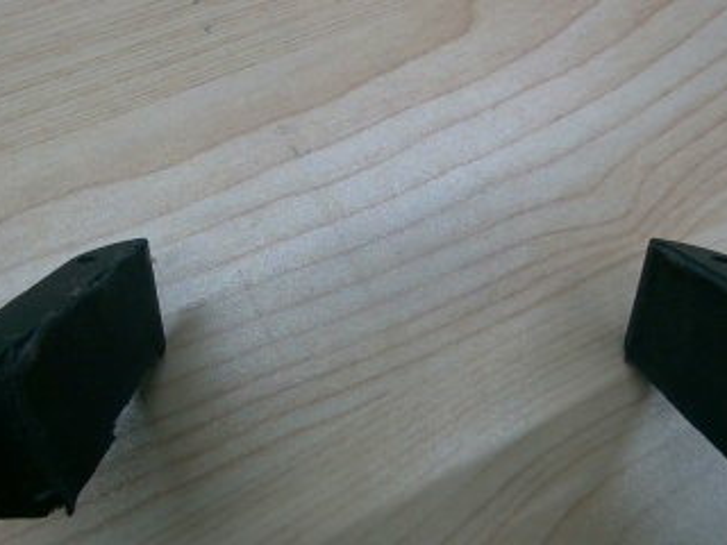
From this vantage point, how far off is pixel (625, 425)? Report lengths in meters. Roughly is fine.
The depth is 0.10 m.
Estimate the distance between the camera and pixel (560, 216). Report lengths in meters. Roughly is fine.
Pixel (560, 216) sits about 0.11 m away.
From the camera's point of view, is pixel (294, 223) or pixel (201, 523) farther away?
Pixel (294, 223) is the more distant one.
Which lies at a shorter distance from the camera: pixel (62, 62) or pixel (439, 350)?
Pixel (439, 350).
What depth does the camera see pixel (269, 341) at? Report lengths in meters. Roughly is fine.
The depth is 0.10 m.
